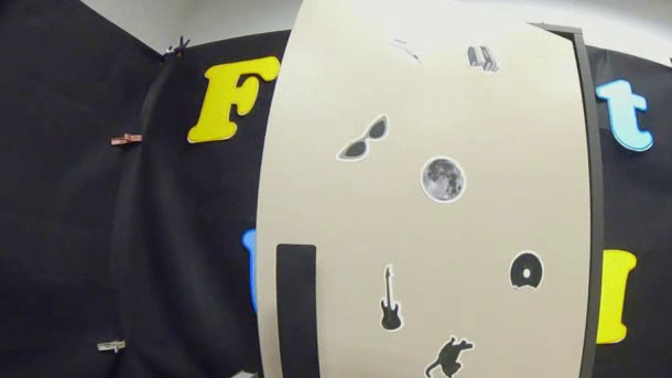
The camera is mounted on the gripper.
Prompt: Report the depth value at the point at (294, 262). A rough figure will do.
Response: 31 centimeters

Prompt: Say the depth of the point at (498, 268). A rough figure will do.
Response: 33 centimeters

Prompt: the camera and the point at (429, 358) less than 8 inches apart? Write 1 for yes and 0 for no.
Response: 0

